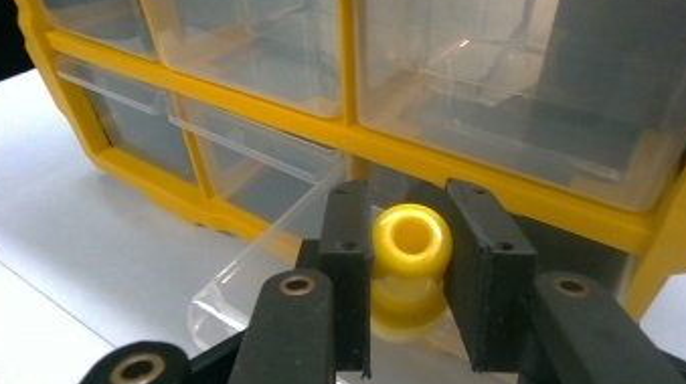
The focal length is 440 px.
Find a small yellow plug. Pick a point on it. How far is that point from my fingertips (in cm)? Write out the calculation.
Where the fingertips would meet: pixel (402, 221), depth ≈ 11.2 cm
Small yellow plug: pixel (411, 235), depth ≈ 9.3 cm
Ahead = object depth − fingertip depth = 9.3 − 11.2 = -1.9 cm
Right of the fingertips ≈ 0.0 cm
Down from the fingertips ≈ 0.2 cm
Distance = √(ahead² + right² + down²) = √((-1.9)² + 0.0² + 0.2²) = 1.9 cm
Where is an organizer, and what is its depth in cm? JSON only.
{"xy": [571, 79], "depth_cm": 13.5}
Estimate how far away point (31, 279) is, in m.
0.284
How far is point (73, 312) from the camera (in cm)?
26.5
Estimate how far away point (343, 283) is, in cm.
7.5
